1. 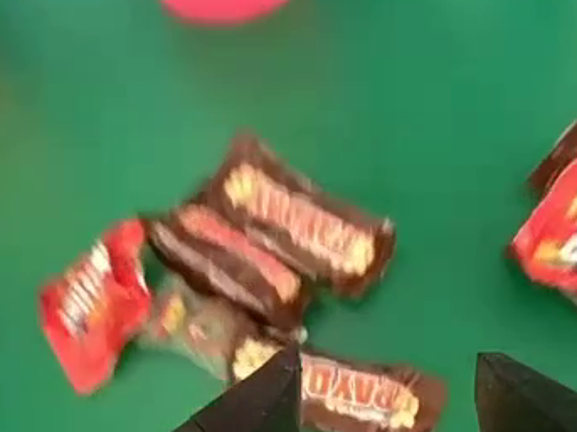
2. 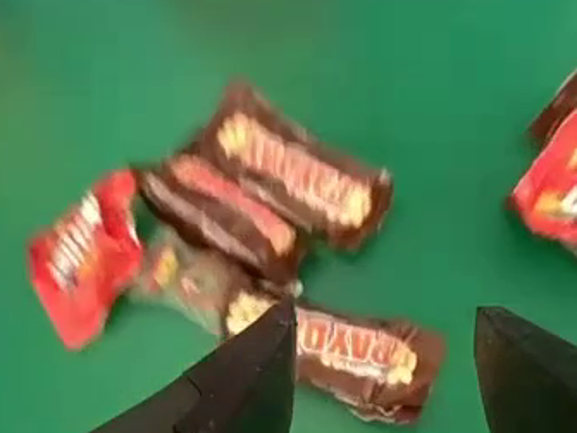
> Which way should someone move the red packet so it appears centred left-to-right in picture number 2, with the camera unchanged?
Right.
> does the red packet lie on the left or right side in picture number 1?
Left.
